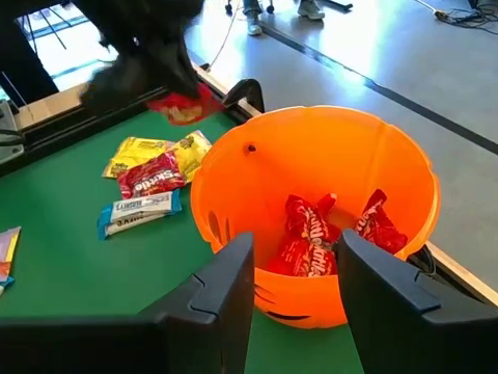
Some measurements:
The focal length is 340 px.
In image terms, to be aligned with the gripper, the red candy packet at pixel (151,178) must travel to the right.
Going from the yellow packet at pixel (191,149) to the red candy packet at pixel (151,178) in camera left/right, up/down and forward/back terms: 4.4 cm left, 4.1 cm down and 3.2 cm back.
